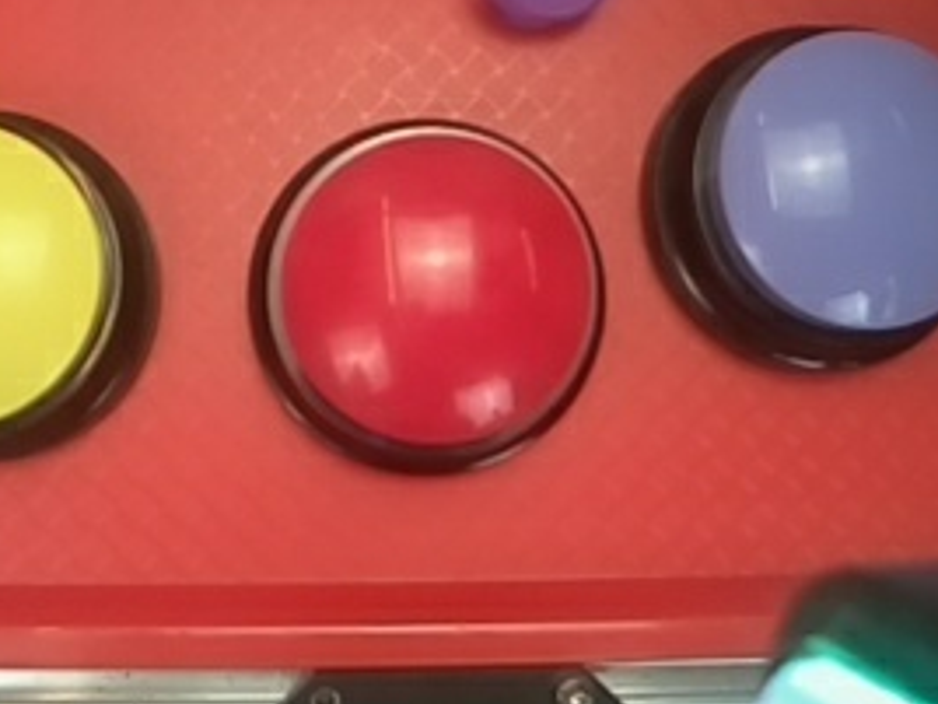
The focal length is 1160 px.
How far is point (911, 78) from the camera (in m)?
0.271
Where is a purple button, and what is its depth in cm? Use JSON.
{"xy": [866, 173], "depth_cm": 26.7}
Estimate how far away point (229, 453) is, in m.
0.292
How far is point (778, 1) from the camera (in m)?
0.305
